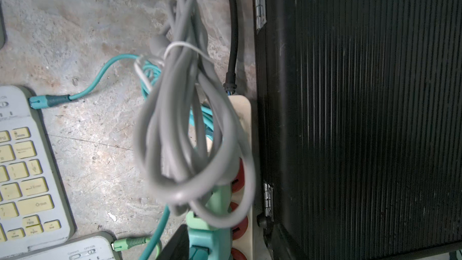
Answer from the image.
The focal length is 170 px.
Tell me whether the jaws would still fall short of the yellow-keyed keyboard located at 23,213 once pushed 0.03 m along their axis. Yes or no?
yes
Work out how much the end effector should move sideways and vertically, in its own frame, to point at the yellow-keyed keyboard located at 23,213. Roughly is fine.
You'd move 0.20 m left and 0.05 m down.
